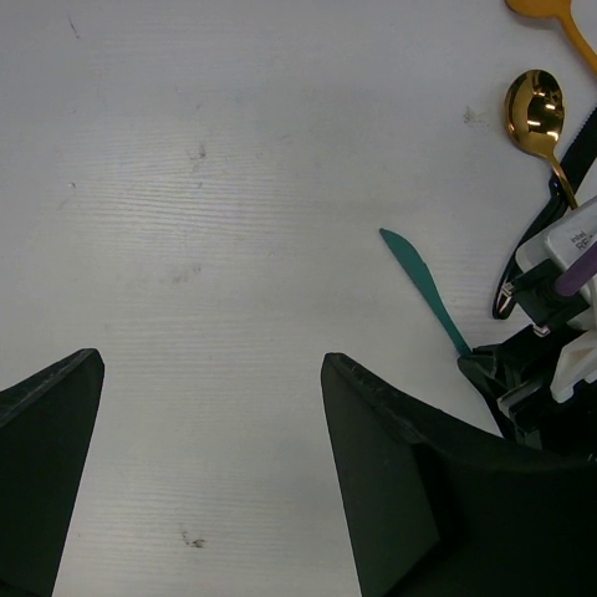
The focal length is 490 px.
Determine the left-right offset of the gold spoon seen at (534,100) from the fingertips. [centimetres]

For the gold spoon seen at (534,100): 20.6 cm right.

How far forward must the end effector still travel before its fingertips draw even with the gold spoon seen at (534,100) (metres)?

Approximately 0.226 m.

